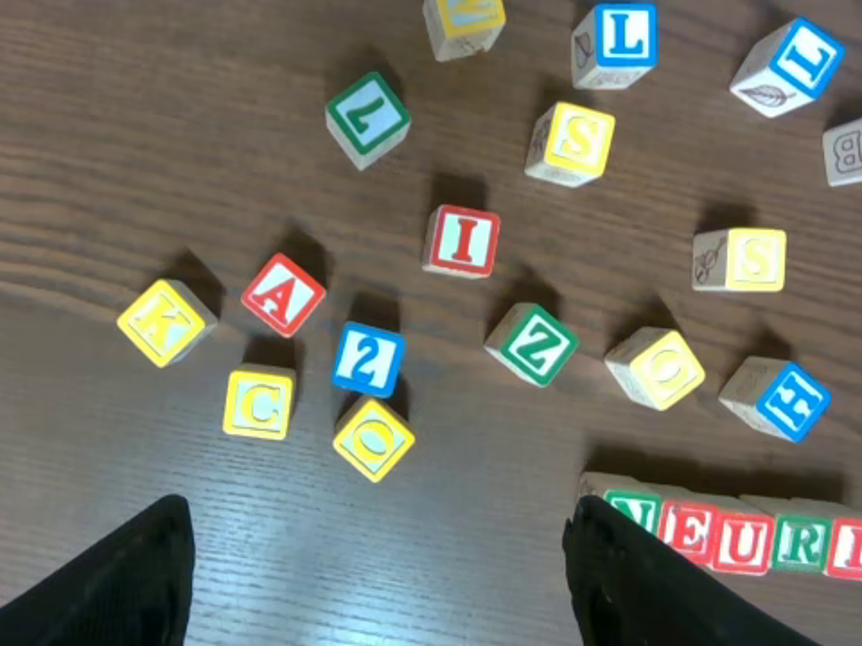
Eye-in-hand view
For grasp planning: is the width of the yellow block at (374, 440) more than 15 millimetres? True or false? true
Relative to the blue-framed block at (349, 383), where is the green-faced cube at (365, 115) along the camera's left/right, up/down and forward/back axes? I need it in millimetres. 8 to the right, 124 up, 5 back
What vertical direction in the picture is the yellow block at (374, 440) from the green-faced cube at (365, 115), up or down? down
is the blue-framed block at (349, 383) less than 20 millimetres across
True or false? false
